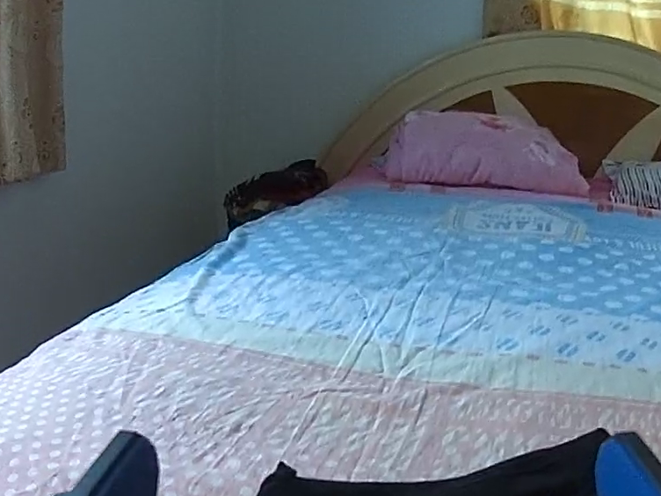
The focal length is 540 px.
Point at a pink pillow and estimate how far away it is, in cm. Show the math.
Pixel: (460, 149)
Edge pixels: (390, 143), (576, 158)
Apparent size = √((576 − 390)² + (158 − 143)²) = 187 px
True size ≈ 57.2 cm
Distance from the camera = focal length × true size / apparent size = 540 × 57.2 / 187 = 165.2 cm
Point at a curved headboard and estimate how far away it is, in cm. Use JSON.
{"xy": [611, 98], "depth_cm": 171.4}
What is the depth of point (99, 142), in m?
1.46
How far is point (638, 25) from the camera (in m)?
1.66
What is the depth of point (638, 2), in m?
1.63
